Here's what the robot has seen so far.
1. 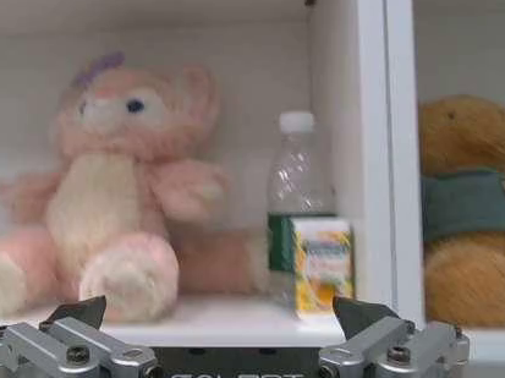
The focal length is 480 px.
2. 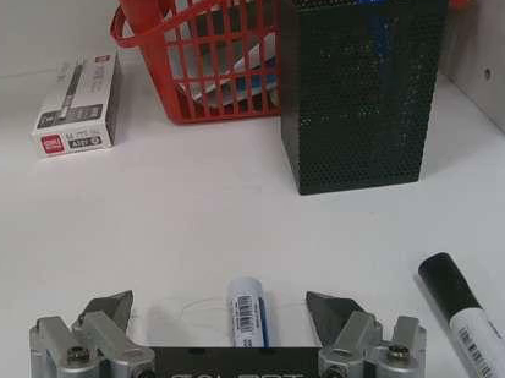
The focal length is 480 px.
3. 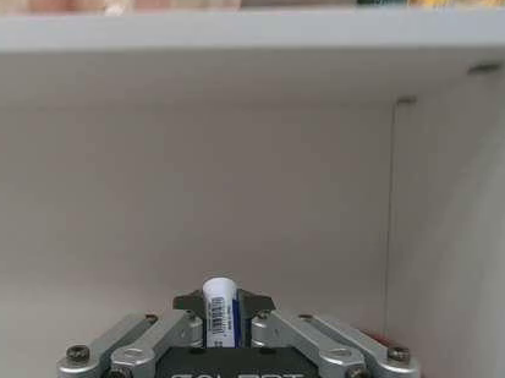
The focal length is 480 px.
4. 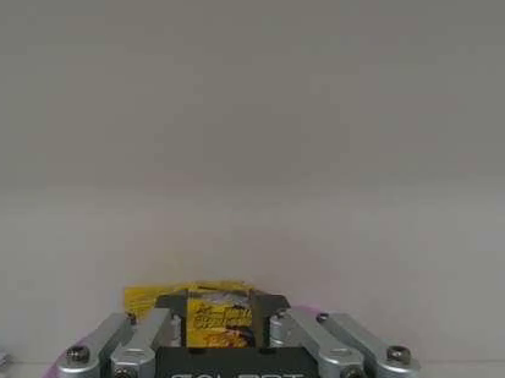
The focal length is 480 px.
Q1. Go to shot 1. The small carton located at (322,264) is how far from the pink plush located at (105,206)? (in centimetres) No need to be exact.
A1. Around 21cm

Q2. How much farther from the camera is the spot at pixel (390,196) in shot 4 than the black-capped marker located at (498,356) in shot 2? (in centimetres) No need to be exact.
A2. 21cm

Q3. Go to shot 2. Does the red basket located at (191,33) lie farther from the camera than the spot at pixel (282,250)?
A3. Yes

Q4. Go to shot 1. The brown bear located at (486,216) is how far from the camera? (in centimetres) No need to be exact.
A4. Around 46cm

